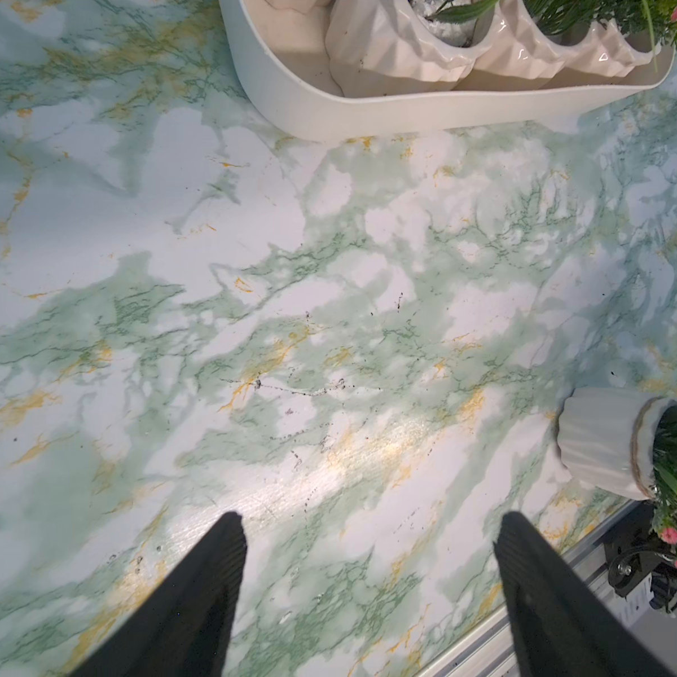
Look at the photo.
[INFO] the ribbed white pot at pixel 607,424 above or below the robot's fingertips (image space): above
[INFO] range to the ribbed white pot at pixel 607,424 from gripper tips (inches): 13.5
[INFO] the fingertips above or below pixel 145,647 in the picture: above
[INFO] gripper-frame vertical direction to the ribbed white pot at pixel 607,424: down
